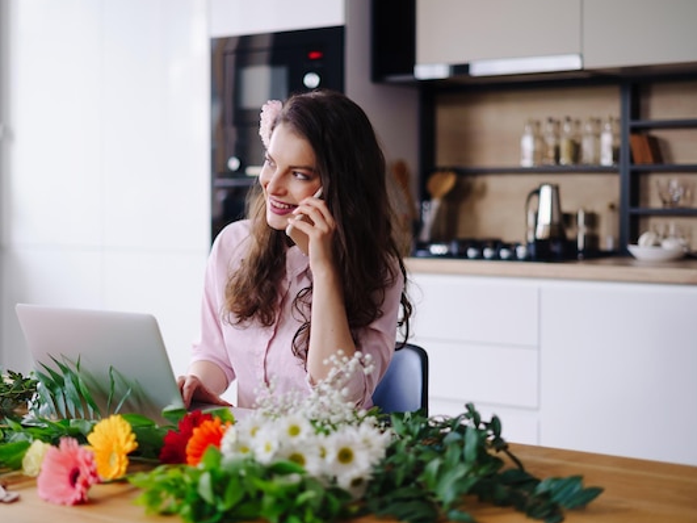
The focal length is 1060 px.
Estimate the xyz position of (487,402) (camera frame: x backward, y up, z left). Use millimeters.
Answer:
(-3662, -485, -478)

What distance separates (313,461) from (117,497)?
0.93 feet

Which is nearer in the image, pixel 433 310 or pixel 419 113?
pixel 433 310

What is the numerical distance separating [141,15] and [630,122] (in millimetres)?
2046

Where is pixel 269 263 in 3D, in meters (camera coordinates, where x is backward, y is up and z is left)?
(-2.23, 0.00, 0.17)

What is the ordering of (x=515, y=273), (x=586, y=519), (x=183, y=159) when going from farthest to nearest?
1. (x=183, y=159)
2. (x=515, y=273)
3. (x=586, y=519)

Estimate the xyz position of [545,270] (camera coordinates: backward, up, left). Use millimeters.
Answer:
(-3565, -28, -658)

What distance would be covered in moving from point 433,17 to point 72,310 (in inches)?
106

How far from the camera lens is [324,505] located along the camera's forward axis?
1.22m

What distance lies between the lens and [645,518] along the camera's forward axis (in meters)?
1.28

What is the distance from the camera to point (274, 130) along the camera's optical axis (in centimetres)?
215

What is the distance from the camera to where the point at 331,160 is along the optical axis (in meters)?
2.09

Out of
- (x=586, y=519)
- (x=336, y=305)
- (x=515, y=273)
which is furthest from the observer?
(x=515, y=273)

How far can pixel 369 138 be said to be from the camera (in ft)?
7.08

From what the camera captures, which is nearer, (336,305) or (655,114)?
(336,305)

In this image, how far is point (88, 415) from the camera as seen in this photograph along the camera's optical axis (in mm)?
1662

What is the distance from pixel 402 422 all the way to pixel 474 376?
7.13ft

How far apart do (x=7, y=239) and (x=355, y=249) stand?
10.7 feet

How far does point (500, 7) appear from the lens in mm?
3861

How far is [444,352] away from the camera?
372cm

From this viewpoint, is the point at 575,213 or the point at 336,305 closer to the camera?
the point at 336,305

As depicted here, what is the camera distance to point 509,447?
1627 millimetres

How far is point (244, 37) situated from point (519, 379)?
1727 millimetres
